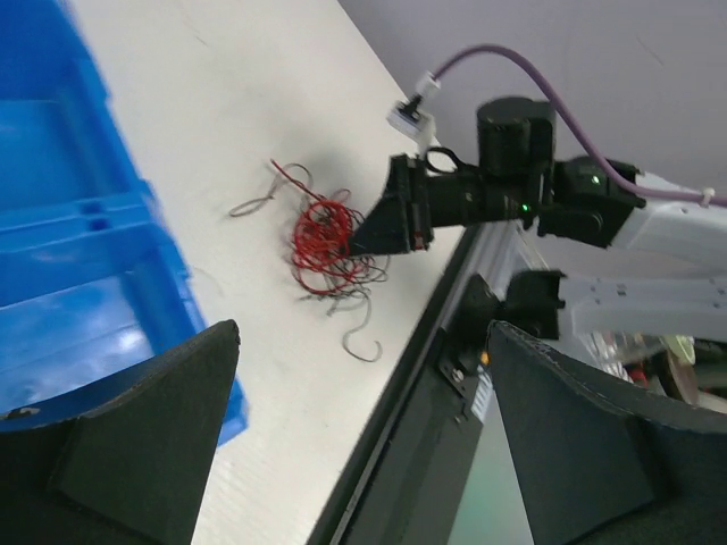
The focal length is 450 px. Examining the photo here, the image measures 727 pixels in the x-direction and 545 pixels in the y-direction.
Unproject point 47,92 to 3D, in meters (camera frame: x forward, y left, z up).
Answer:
(0.344, 0.250, 0.146)

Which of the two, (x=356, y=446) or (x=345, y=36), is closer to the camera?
(x=356, y=446)

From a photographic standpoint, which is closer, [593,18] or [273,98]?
[273,98]

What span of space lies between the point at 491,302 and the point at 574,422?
62.4 cm

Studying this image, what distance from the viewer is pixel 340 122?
1.951 ft

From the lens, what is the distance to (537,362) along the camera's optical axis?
0.346ft

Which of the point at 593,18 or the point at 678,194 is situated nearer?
the point at 678,194

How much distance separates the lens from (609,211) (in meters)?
0.393

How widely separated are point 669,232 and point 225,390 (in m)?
0.417

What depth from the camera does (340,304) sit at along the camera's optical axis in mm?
502

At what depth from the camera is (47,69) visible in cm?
32.3

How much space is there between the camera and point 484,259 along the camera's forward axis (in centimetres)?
73.9

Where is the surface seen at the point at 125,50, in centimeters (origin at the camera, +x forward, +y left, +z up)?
(41.4, 22.7, 21.5)

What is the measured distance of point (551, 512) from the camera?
3.87 inches

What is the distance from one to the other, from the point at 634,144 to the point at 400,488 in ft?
1.985

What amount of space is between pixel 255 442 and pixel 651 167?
0.694 m

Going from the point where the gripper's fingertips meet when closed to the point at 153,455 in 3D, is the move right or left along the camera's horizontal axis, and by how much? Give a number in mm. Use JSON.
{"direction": "left", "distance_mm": 42}

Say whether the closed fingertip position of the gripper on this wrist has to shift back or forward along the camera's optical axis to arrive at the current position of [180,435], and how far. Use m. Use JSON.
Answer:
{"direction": "back", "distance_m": 0.047}

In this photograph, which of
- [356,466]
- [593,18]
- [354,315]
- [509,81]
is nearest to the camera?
[356,466]

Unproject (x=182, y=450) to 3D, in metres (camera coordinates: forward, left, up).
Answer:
(0.104, 0.044, -0.040)

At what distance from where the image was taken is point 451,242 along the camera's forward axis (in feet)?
2.270

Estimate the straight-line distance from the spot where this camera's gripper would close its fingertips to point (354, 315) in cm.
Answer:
36.5

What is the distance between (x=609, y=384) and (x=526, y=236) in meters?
0.818

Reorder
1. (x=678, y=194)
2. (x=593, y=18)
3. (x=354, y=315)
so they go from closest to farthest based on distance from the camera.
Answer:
(x=678, y=194)
(x=354, y=315)
(x=593, y=18)

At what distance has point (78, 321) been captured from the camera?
32.3 centimetres

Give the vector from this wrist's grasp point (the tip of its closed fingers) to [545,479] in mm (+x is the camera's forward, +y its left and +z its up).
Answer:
(-48, -43, -29)

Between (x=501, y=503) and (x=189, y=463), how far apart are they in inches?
22.93
